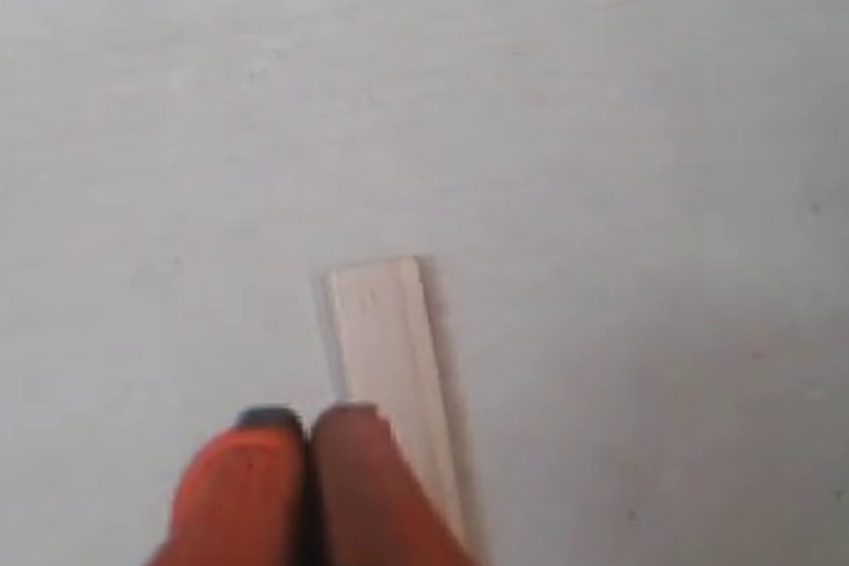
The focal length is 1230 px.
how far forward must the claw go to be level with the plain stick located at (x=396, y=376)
4.5 in

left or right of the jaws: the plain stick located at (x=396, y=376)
right

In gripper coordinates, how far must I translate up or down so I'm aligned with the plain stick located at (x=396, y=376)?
down 2.1 in

